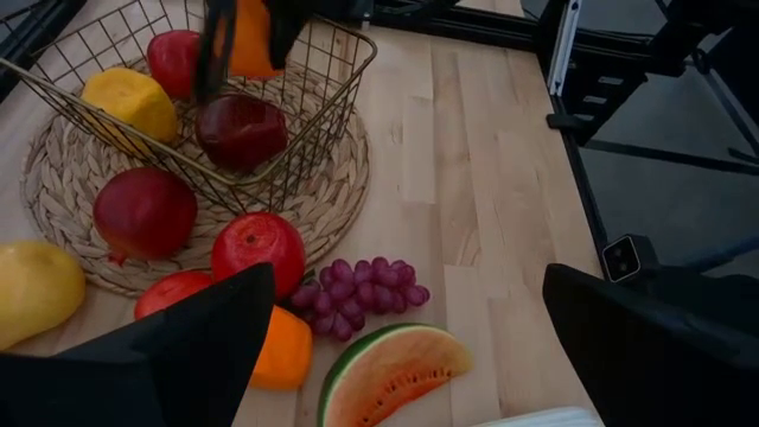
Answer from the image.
> Left or right of the claw is the red fruit at <259, 239>?
Left.
> In the robot's wrist image, does the tool tip move up or down to aim at the watermelon slice at <409, 356>?
Down.
> Is the yellow lemon at <43, 274> leftwards compared to the claw?
Yes.
> how much further forward from fingertips to the yellow lemon at <43, 274>
(in metres)
Roughly 0.165 meters.
